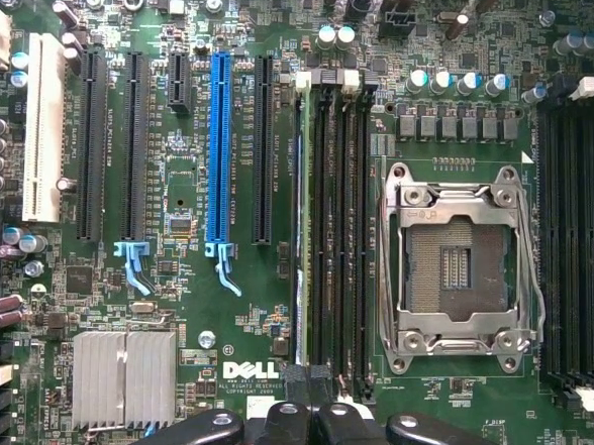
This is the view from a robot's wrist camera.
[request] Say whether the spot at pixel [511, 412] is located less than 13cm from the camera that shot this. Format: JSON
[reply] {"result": false}
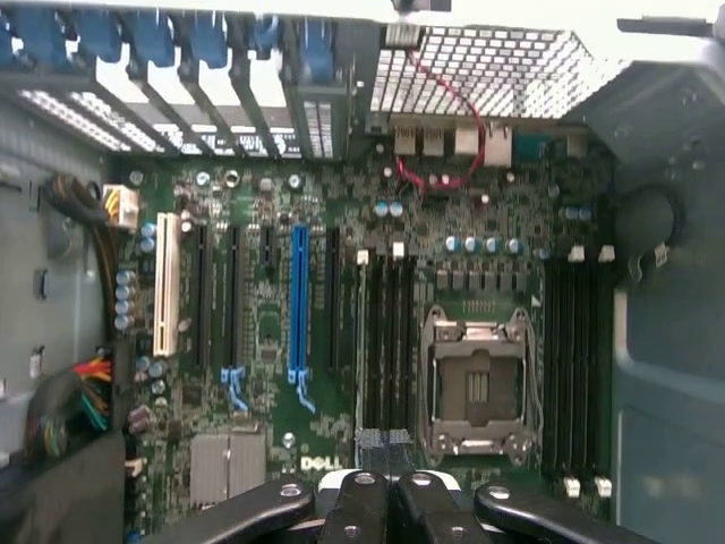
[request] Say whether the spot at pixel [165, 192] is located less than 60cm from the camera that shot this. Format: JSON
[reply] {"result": true}
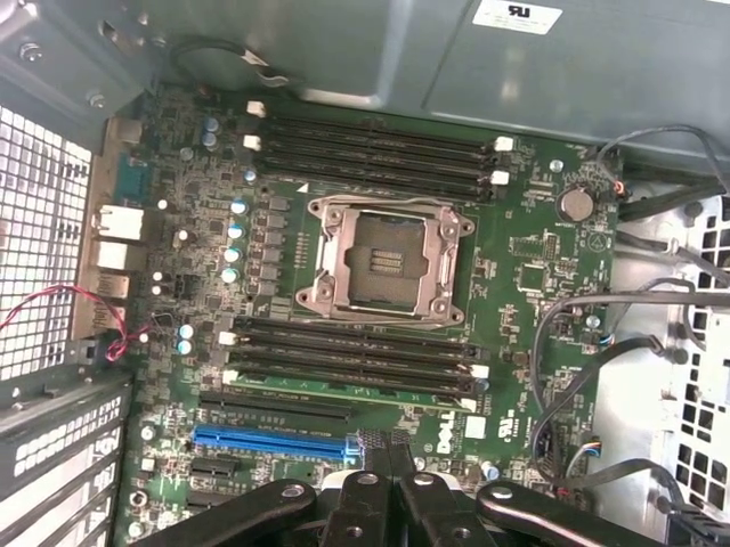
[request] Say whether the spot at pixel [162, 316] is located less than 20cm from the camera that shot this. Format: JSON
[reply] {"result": false}
